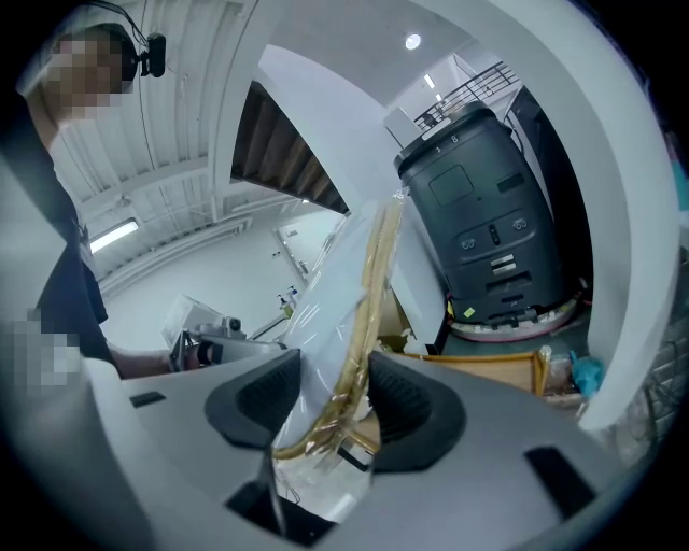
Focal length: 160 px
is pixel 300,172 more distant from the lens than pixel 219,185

yes

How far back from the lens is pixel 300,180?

about 197.4 cm

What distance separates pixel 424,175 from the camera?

about 56.9 cm

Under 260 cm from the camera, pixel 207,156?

yes

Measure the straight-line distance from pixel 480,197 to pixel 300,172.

about 206.3 cm

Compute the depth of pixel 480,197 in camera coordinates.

about 46.5 cm

